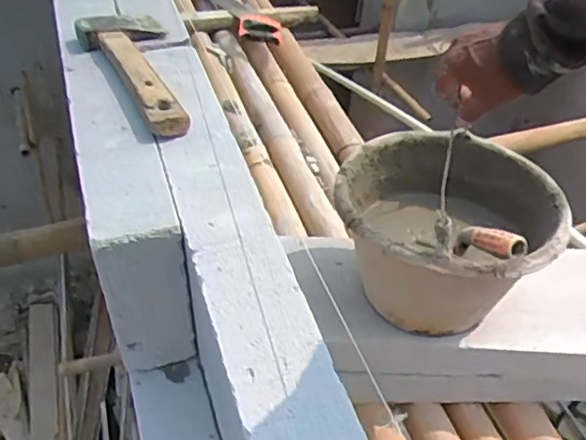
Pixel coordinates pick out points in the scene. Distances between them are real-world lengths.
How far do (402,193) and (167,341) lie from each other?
0.428 metres

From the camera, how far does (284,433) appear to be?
1.298 feet

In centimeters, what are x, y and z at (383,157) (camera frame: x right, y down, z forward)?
(12.7, -8.8, 85.6)

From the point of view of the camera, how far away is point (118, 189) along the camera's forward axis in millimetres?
541

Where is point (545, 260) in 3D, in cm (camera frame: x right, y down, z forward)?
(29.4, 4.7, 70.8)

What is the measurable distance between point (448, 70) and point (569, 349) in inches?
18.79

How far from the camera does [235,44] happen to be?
64.41 inches

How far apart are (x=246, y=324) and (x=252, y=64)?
1205 mm

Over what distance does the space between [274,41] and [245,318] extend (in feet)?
4.096

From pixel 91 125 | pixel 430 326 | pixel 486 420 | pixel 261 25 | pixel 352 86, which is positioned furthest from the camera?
pixel 352 86

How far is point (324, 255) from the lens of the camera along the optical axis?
942mm

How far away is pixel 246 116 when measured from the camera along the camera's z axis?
144.3 centimetres

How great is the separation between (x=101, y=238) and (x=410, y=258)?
13.93 inches

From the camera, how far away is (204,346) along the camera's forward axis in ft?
2.077

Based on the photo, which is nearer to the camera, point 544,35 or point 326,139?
point 544,35

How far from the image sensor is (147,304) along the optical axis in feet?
1.859

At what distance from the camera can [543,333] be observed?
0.856 m

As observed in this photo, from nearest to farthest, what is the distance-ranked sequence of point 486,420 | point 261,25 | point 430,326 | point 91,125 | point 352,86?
point 91,125 → point 430,326 → point 486,420 → point 261,25 → point 352,86

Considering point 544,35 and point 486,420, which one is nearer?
point 544,35

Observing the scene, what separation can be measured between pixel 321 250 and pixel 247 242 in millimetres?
443

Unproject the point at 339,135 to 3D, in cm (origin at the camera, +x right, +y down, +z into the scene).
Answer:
(10.8, -19.5, 140.4)

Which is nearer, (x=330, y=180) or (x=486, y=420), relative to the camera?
(x=486, y=420)

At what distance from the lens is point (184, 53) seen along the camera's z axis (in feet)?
2.313
